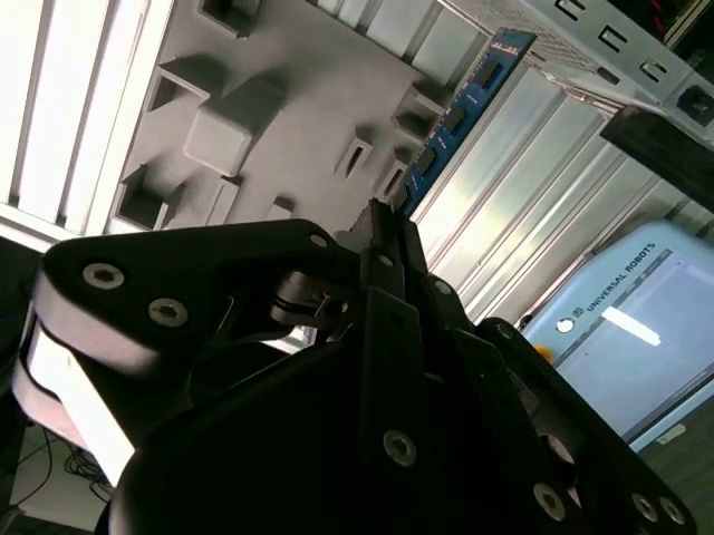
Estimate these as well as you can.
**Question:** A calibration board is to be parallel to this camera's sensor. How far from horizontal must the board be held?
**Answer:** 33 deg

